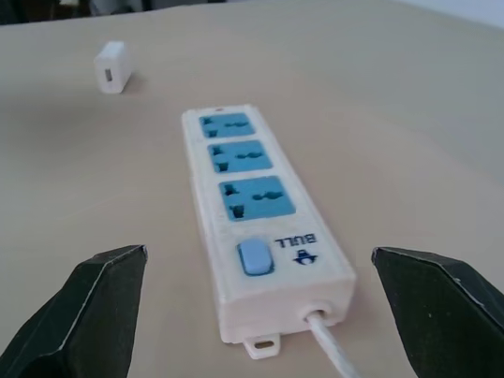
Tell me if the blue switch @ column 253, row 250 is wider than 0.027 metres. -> No.
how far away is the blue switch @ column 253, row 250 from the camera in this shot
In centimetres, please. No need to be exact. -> Roughly 15 centimetres.
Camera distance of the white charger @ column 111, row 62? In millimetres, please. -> Roughly 356 millimetres.
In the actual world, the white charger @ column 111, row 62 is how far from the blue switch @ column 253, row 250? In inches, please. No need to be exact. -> Roughly 11 inches.
